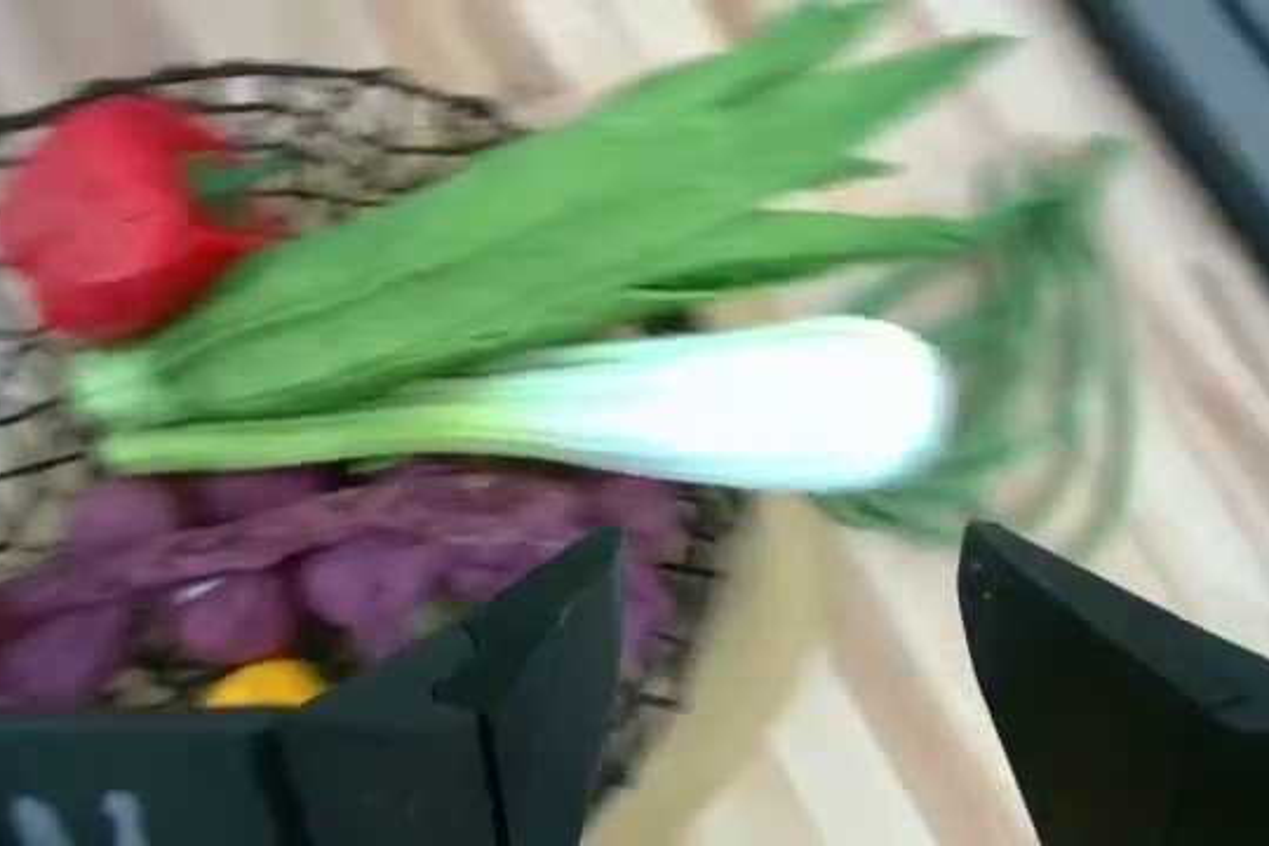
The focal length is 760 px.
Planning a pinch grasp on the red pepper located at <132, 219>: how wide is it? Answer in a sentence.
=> The red pepper located at <132, 219> is approximately 7.6 cm in width.
